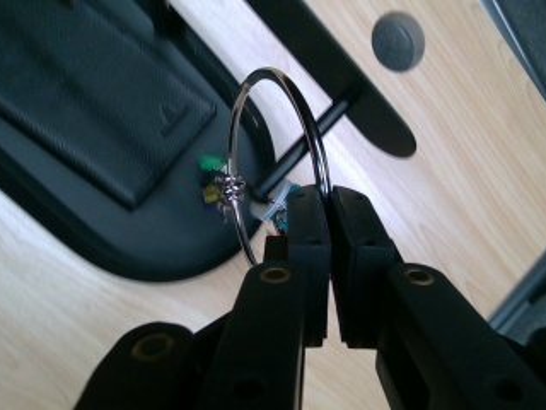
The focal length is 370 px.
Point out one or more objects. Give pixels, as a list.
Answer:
- thin silver metal key ring [275, 135]

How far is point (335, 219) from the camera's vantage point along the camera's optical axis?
99 mm

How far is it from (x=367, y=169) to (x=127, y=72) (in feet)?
0.647

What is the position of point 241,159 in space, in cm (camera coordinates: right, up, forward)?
(-2.3, 3.4, 28.3)

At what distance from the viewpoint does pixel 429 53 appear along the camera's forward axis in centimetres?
31.0

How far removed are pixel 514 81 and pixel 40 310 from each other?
0.435 meters

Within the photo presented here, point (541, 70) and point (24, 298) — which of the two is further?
point (541, 70)

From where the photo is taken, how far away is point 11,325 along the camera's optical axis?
265mm

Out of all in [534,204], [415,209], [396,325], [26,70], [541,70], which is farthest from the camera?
[541,70]

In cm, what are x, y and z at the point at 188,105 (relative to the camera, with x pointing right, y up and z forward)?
(-6.0, 7.2, 27.1)

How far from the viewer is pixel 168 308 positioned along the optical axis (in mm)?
285

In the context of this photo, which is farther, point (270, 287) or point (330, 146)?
point (330, 146)

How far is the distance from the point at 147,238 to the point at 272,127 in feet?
0.410

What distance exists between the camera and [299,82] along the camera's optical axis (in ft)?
0.949

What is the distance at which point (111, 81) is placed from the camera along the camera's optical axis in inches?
10.32

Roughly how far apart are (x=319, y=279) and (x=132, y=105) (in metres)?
0.231

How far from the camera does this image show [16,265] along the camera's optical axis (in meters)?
0.262

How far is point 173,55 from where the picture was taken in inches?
10.53
